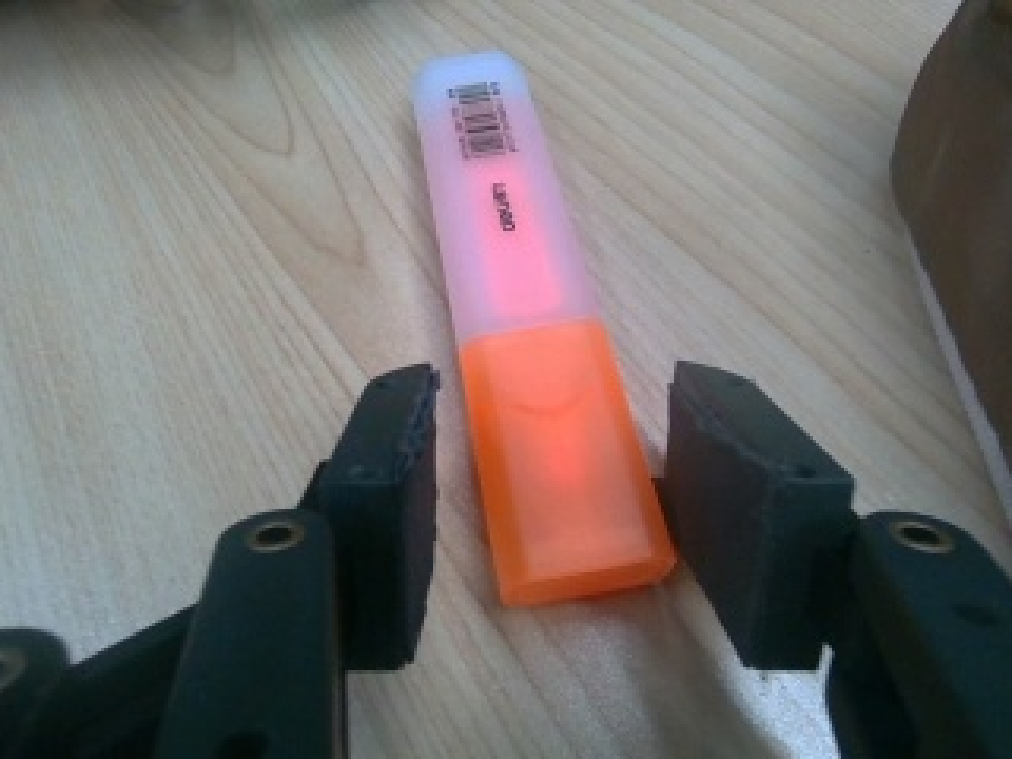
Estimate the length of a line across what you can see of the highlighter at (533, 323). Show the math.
Actual size ≈ 2.3 cm
Edge pixels: (457, 338), (597, 311)
Size in pixels = √((597 - 457)² + (338 - 311)²) = 143 px
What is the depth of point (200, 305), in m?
0.135
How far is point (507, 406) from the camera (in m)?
0.104
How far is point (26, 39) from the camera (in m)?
0.191
